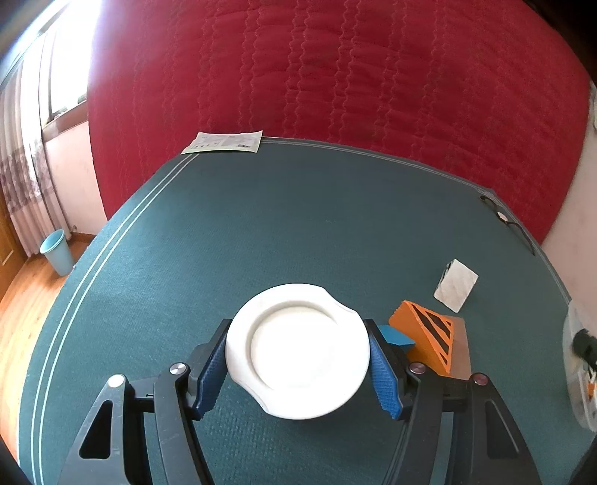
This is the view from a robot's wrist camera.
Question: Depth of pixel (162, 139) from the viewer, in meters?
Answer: Approximately 0.435 m.

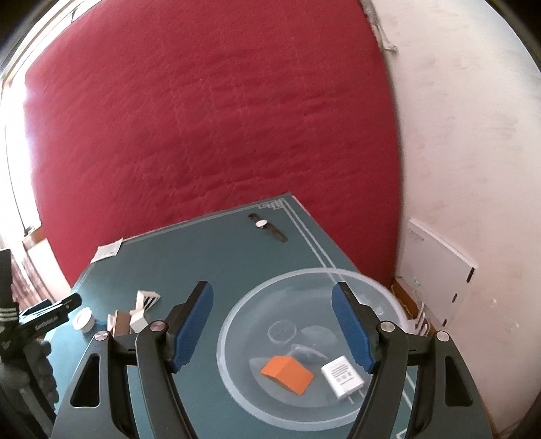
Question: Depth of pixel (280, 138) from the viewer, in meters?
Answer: Approximately 0.615 m.

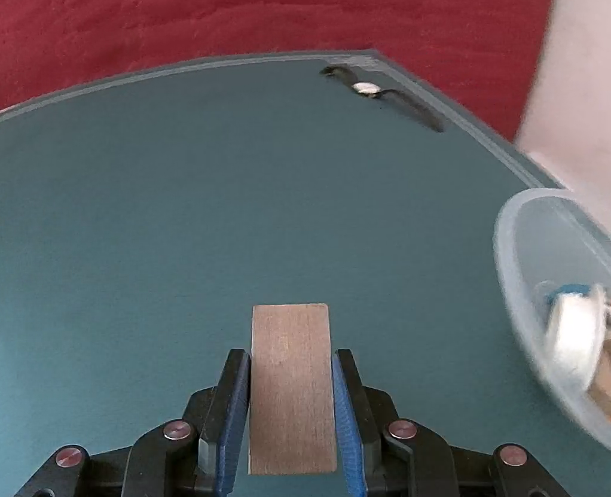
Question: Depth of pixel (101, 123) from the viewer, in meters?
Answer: Approximately 0.325 m.

